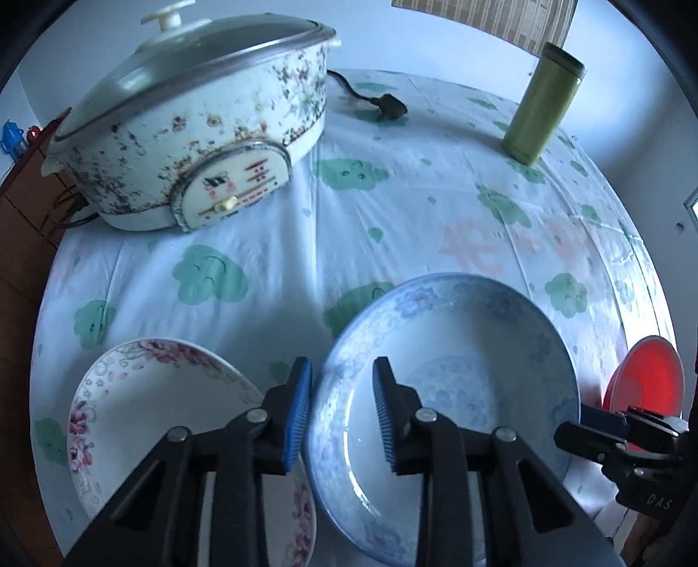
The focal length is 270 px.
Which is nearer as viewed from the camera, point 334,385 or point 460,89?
point 334,385

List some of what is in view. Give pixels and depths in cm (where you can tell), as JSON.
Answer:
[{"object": "pink-flowered plate", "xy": [152, 406], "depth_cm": 13.0}, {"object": "speckled electric pot", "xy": [192, 114], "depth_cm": 10.5}, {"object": "blue-patterned deep plate", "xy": [445, 393], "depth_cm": 14.9}, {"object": "green flask", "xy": [541, 105]}]

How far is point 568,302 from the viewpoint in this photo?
0.594 feet

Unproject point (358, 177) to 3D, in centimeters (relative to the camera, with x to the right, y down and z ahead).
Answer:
(1.5, -10.6, 21.8)

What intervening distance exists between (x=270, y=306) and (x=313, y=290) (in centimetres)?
2.9

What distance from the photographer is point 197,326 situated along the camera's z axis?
0.516 feet

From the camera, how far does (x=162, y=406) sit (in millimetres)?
131

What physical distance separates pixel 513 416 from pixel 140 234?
32.8cm

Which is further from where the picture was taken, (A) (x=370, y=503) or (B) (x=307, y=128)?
(B) (x=307, y=128)

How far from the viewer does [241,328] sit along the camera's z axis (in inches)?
6.26

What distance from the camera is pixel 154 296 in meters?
0.16

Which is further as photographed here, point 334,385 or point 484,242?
point 484,242

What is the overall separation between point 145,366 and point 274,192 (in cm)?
16.5

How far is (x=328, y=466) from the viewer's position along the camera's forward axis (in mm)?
112

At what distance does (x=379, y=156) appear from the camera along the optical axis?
0.761 feet

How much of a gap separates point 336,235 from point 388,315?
0.08 m

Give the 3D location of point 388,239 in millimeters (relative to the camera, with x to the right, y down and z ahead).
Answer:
(35, -44, 192)

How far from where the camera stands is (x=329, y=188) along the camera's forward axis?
21.1 centimetres
